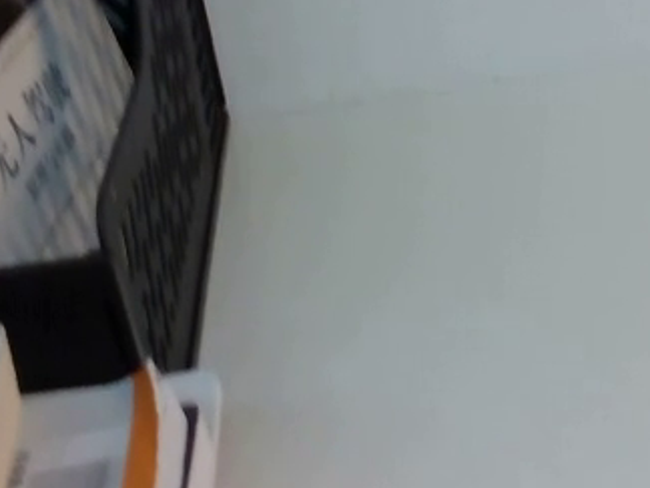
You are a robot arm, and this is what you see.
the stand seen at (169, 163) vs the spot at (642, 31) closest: stand seen at (169, 163)
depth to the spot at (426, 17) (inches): 23.4
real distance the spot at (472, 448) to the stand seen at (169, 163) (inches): 6.3
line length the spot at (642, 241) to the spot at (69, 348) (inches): 9.1
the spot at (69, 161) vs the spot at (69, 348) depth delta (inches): 4.5
